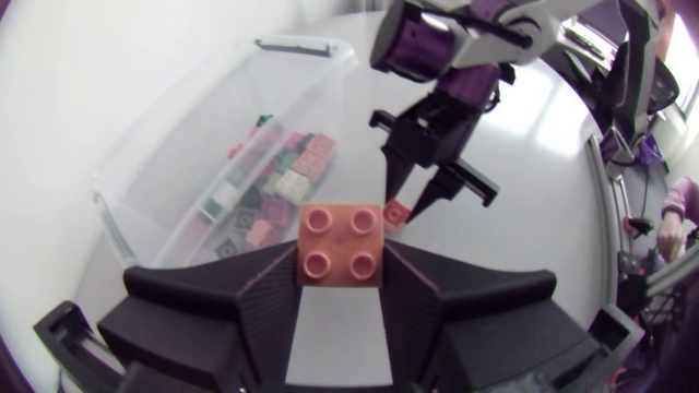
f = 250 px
The estimated depth of the small orange brick at [341, 227] from the camera is 9 centimetres.
To fit around the small orange brick at [341, 227], the fingers should spread 3 centimetres.
